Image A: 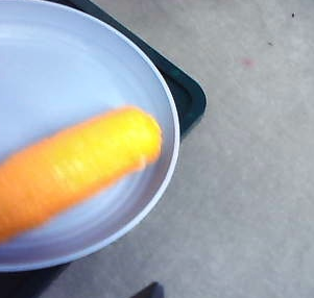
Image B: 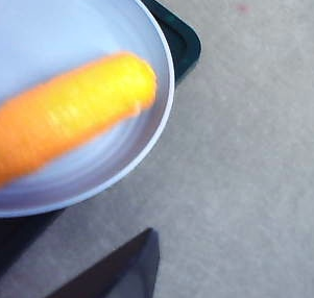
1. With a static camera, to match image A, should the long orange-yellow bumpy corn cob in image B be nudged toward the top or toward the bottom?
toward the bottom
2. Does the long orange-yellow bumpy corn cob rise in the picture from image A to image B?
yes
